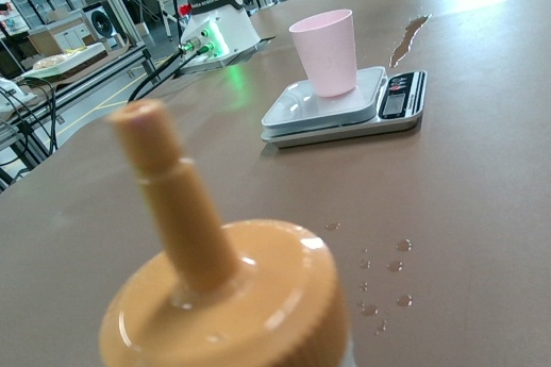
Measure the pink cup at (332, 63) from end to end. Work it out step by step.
Real size ≈ 10.2 cm
Edges: (318, 14), (341, 93)
Apparent size = √((341 - 318)² + (93 - 14)²) = 82 px
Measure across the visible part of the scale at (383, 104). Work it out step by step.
Real size ≈ 20.2 cm
Edges: (264, 116), (425, 93)
Apparent size = √((425 - 264)² + (116 - 93)²) = 163 px
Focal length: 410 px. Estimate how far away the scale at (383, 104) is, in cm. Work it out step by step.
Depth = focal length × real size / apparent size = 410 × 20.2 / 163 = 50.8 cm
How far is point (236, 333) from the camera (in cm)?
7.1
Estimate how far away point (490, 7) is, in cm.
77.2
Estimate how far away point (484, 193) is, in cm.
35.0
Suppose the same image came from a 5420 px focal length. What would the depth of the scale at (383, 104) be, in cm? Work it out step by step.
Depth = focal length × real size / apparent size = 5420 × 20.2 / 163 = 671.7 cm
